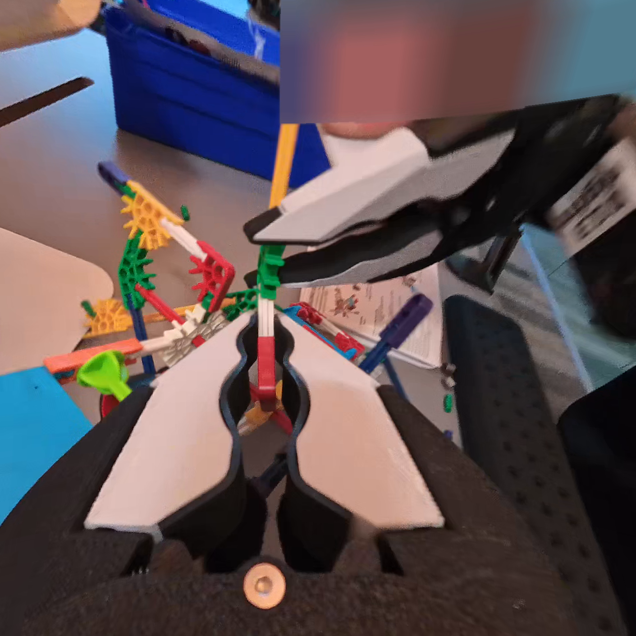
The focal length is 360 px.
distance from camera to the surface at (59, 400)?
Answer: ~4.4 inches.
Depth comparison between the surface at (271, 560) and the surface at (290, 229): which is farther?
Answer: The surface at (271, 560).
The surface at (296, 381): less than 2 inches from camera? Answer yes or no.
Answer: No.
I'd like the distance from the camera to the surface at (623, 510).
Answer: ~12.1 inches.
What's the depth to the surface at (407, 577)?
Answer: ~2.1 inches.
